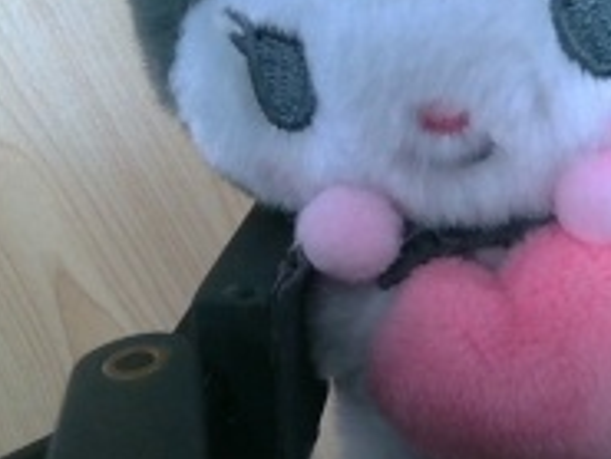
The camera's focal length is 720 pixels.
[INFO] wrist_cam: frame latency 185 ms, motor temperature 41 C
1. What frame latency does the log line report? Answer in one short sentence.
The frame latency is 185 ms.
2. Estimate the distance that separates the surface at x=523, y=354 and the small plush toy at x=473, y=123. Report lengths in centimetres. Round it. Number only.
2
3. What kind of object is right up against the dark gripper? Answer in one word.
Plushie
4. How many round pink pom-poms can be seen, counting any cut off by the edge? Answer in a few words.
Two pom-poms
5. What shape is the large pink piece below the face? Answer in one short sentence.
It is shaped like a heart.
